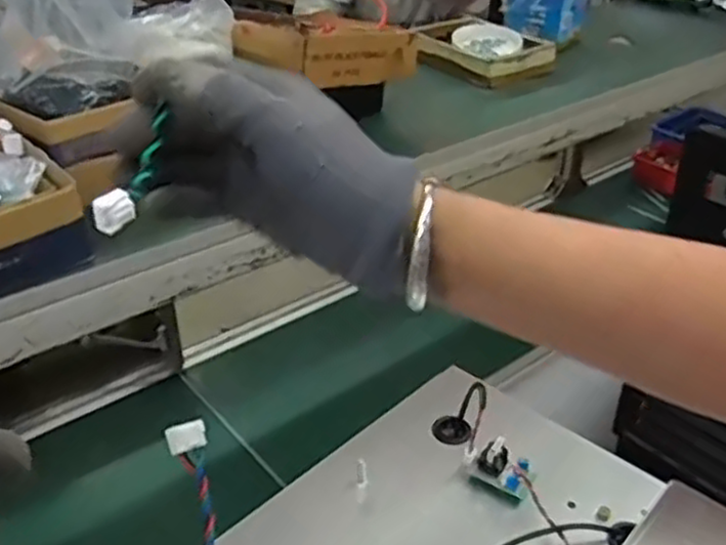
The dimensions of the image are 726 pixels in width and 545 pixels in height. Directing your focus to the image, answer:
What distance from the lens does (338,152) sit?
33.0 cm

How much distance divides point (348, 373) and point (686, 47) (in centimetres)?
81.0

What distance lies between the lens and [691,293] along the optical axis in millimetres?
346

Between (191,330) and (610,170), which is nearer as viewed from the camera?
(191,330)

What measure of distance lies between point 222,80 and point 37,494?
893mm

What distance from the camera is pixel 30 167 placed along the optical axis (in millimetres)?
626

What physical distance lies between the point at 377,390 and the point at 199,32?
0.585 m

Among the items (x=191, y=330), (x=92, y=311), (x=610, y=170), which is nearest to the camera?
(x=92, y=311)

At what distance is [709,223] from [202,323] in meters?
0.773

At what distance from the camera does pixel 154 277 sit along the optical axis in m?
0.667

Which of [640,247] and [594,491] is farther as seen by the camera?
[594,491]

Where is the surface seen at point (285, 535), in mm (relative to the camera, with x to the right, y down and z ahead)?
(-53, 182, 524)

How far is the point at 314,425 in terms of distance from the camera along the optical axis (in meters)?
1.059

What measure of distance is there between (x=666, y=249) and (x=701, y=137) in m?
0.382

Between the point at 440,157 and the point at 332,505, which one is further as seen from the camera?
the point at 440,157

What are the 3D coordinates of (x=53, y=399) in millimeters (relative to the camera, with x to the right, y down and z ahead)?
(-427, 175, 1063)

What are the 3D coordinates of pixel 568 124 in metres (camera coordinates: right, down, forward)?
(0.270, -0.193, 0.971)

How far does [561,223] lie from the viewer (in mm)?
355

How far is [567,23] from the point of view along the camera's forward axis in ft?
3.666

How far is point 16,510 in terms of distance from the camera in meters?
1.021

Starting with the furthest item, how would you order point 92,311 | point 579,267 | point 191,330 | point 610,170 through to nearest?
point 610,170 → point 191,330 → point 92,311 → point 579,267

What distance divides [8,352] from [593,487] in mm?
456

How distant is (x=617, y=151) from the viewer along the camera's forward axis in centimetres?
173.3
